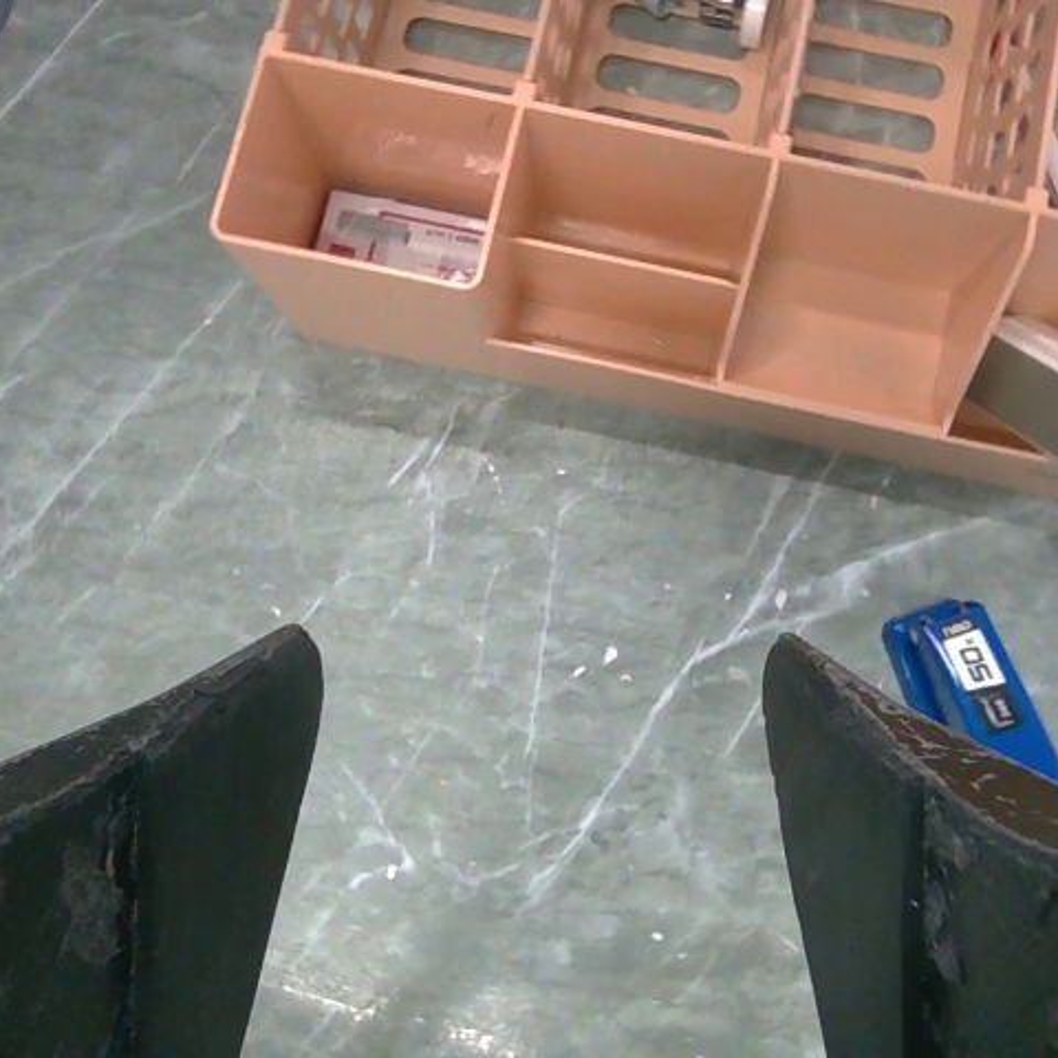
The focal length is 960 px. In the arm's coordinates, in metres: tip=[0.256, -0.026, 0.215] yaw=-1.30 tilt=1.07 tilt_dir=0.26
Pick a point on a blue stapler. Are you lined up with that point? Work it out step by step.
Blue stapler: at (962, 684)
Going straight down, the gripper lands at: (547, 681)
Gap right in the picture ≈ 0.138 m
Gap up in the picture ≈ 0.000 m
Picture right, in the arm's axes = (cos(yaw), sin(yaw)) = (cos(-1.30), sin(-1.30)) = (0.267, -0.964)
Picture up, in the arm's axes = (-sin(yaw), cos(yaw)) = (0.964, 0.267)
Move = gap right · picture right + gap up · picture up = 0.138 · (0.267, -0.964) + 0.000 · (0.964, 0.267) = (0.037, -0.133) m
Goal = tip + move = (0.256, -0.026) + (0.037, -0.133) = (0.293, -0.159) m
Distance to move = √(0.037² + (-0.133)²) = 0.138 m
Lined up (within 0.02 m)? 0.138 ≥ 0.02, so no
